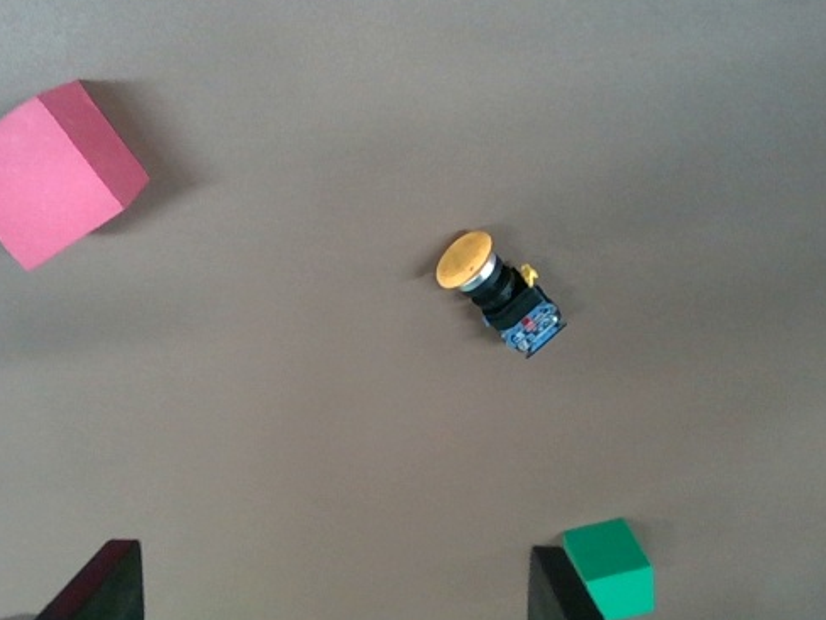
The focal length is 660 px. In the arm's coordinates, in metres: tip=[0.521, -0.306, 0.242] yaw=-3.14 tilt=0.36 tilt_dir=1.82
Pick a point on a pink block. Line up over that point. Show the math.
Pink block: pixel (51, 173)
Spot straight below the gripper: (318, 261)
Offset right in the image ≈ -0.117 m
Offset up in the image ≈ 0.069 m
Image right, in the arm's axes = (cos(yaw), sin(yaw)) = (cos(-3.14), sin(-3.14)) = (-1.000, -0.002)
Image up, in the arm's axes = (-sin(yaw), cos(yaw)) = (0.002, -1.000)
Move = offset right × image right + offset up × image up = -0.117 × (-1.000, -0.002) + 0.069 × (0.002, -1.000) = (0.117, -0.069) m
Target = tip + move = (0.521, -0.306) + (0.117, -0.069) = (0.638, -0.375) m
Distance to move = √(0.117² + (-0.069)²) = 0.136 m
Lined up before moving (within 0.02 m)? 0.136 ≥ 0.02, so no
